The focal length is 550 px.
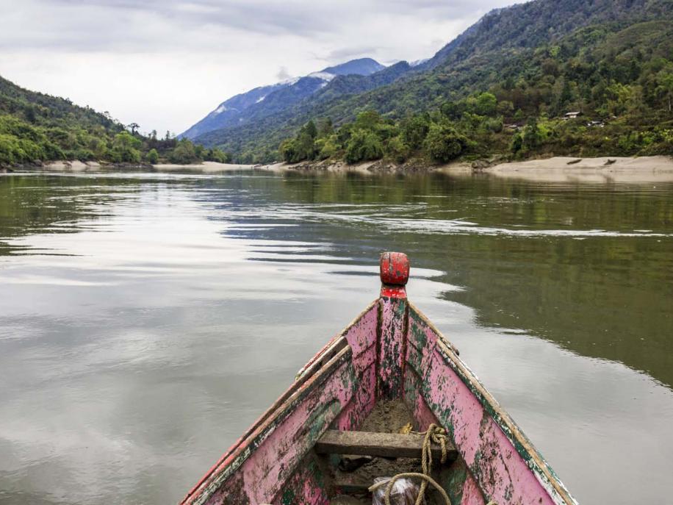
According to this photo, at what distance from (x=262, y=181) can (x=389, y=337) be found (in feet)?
149

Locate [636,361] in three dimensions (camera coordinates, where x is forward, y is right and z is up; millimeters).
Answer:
(5742, 3151, -1141)

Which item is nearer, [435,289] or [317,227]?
[435,289]

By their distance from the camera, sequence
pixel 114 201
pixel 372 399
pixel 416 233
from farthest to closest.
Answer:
pixel 114 201, pixel 416 233, pixel 372 399

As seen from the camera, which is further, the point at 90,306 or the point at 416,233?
the point at 416,233

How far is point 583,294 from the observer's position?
27.2ft

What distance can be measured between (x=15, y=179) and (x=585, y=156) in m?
59.9

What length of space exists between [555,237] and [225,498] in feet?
40.7

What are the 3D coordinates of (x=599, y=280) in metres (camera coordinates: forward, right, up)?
(9.13, 4.39, -0.46)

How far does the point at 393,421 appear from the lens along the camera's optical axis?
4.04m

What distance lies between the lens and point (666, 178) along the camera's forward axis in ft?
144

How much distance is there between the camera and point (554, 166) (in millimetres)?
66290

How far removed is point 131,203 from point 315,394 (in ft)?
73.7

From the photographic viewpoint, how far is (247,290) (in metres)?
8.69

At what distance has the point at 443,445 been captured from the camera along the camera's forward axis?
3.15m

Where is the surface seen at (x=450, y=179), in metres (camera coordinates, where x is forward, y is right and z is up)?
(51.68, 10.71, 6.82)

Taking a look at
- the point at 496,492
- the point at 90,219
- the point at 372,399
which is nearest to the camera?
the point at 496,492

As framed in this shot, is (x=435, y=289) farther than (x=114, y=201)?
No

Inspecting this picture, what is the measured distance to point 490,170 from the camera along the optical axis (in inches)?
2820

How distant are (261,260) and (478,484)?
8643mm

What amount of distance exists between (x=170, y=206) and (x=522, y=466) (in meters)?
21.4

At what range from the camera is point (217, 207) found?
2227 centimetres

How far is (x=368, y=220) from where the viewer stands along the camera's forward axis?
694 inches
